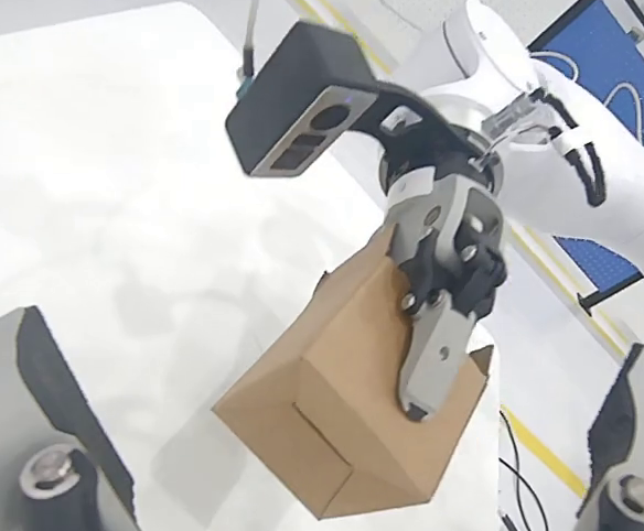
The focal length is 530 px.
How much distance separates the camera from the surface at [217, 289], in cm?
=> 41
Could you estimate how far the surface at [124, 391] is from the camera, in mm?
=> 310
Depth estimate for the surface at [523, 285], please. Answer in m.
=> 2.79
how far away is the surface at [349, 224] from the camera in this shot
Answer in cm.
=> 61
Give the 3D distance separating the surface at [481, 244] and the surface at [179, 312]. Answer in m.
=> 0.22
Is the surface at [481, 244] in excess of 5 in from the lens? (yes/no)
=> yes
